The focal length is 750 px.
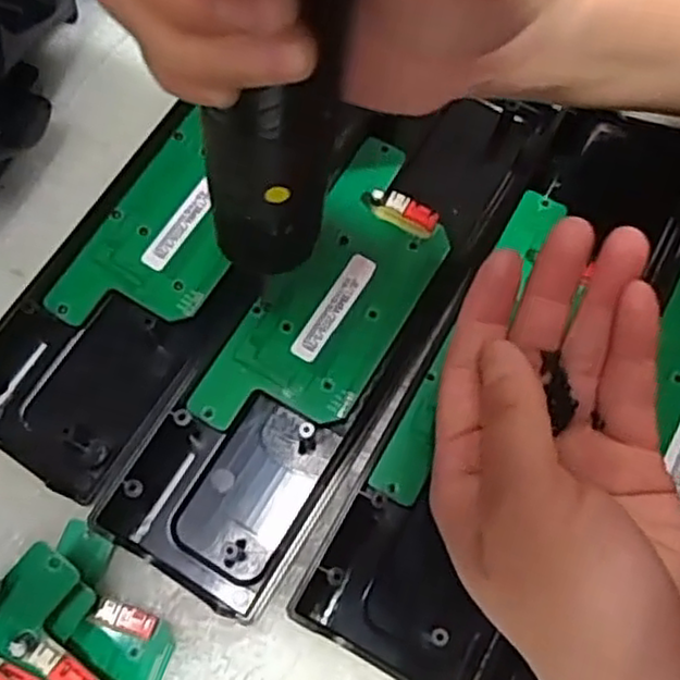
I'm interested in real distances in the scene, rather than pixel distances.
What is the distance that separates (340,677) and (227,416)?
0.10 m

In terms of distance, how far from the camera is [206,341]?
0.29 m

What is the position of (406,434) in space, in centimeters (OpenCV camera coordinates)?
(2.5, 3.6, 28.2)

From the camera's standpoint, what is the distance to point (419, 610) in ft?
0.90

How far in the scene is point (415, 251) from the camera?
0.30 meters

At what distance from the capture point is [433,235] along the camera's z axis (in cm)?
30.6

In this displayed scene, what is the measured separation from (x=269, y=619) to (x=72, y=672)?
0.232ft

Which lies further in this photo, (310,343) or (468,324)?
(310,343)

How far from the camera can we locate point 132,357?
295 mm

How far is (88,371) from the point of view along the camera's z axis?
0.967 ft

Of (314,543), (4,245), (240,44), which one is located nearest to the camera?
(240,44)

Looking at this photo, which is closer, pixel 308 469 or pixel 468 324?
pixel 468 324

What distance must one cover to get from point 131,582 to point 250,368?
0.09 metres

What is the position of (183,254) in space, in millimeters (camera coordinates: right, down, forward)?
(-64, -35, 302)

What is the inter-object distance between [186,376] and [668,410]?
184 mm

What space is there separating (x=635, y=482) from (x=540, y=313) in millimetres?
57

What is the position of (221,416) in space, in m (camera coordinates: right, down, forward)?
(-0.046, 0.029, 0.284)

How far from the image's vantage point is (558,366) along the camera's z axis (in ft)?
0.76

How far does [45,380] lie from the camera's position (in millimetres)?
291

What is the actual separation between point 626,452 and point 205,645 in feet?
0.53

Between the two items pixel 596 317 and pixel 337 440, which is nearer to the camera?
pixel 596 317

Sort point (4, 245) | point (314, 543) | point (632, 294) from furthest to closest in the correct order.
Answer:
point (4, 245) > point (314, 543) > point (632, 294)

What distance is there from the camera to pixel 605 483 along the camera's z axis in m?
0.22
